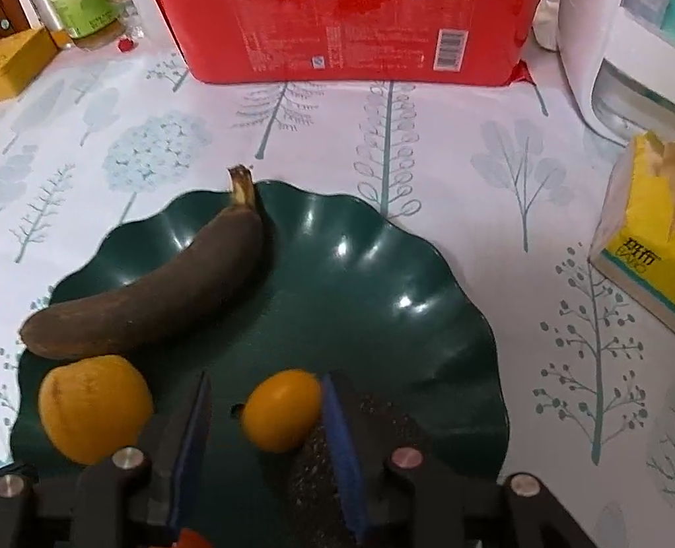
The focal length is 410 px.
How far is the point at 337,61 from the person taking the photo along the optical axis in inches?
10.69

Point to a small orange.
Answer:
(282, 410)

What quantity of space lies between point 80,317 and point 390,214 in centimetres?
17.6

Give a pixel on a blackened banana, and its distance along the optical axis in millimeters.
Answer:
(158,298), 173 millimeters

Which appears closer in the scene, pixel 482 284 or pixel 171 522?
pixel 171 522

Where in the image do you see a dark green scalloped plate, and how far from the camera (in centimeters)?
(436, 324), 18.1 centimeters

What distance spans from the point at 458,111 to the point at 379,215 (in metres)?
0.137

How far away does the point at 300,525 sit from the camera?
0.409ft

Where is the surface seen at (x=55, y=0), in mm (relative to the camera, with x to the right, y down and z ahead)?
(-294, -311, 288)

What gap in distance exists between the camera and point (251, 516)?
0.153m

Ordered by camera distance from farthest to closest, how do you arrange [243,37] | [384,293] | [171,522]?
1. [243,37]
2. [384,293]
3. [171,522]

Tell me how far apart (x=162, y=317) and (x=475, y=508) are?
0.152 m

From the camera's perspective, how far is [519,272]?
0.214m

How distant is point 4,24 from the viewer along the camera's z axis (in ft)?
2.816

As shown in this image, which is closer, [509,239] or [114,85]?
[509,239]

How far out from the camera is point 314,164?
25.2 centimetres

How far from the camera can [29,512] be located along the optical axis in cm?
4.9

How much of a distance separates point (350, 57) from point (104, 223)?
0.212 metres

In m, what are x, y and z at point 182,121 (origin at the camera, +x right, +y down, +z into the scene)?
(-0.116, -0.119, 0.279)

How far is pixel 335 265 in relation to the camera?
204 mm

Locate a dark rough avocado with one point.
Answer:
(323,476)

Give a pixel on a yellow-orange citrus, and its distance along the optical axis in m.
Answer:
(96, 410), 0.131 m
